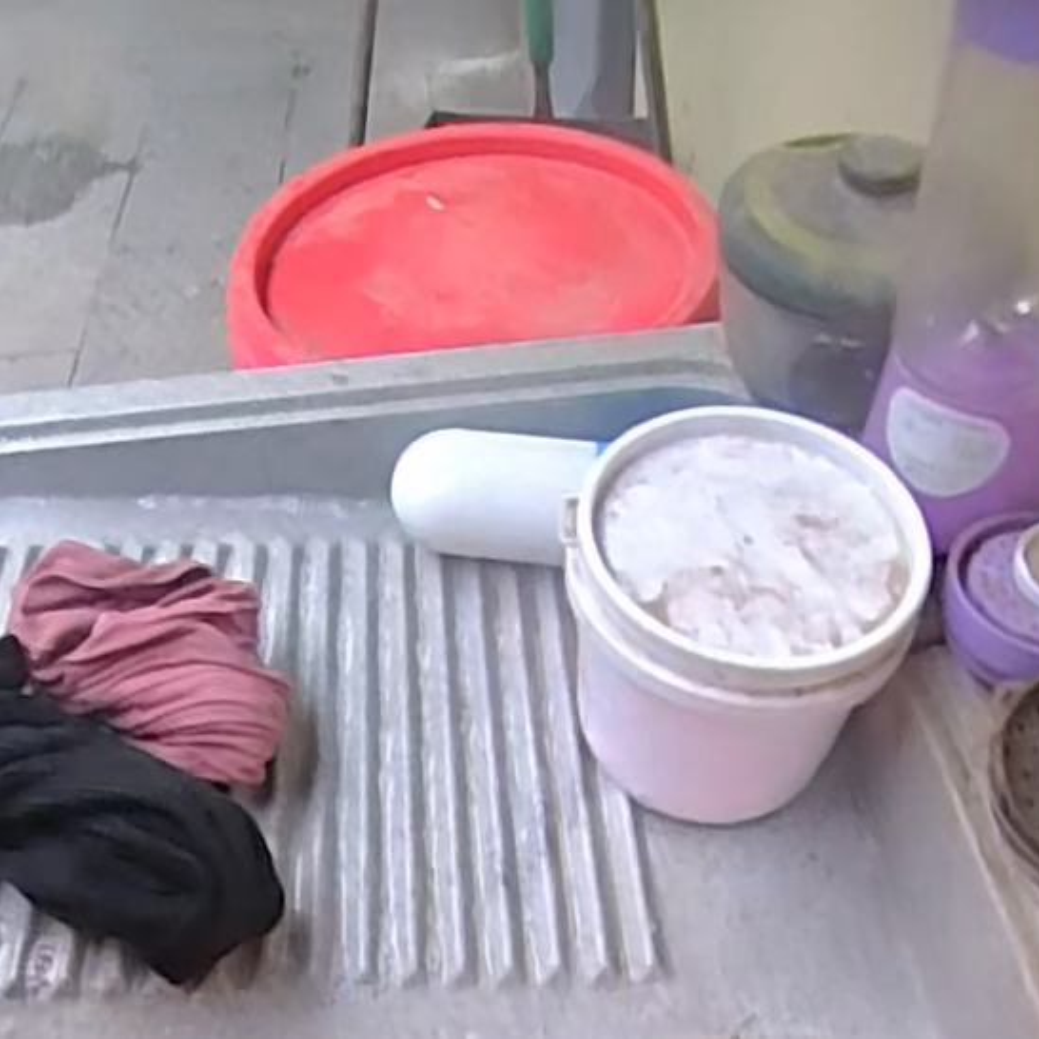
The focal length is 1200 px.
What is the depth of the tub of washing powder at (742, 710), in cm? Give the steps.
Edges: (729, 405), (729, 825)
Physical size ≈ 16.6 cm
Size in pixels = 825 - 405 = 420 px
Depth = focal length * physical size / size in pixels = 1200 * 16.6 / 420 = 47.4 cm
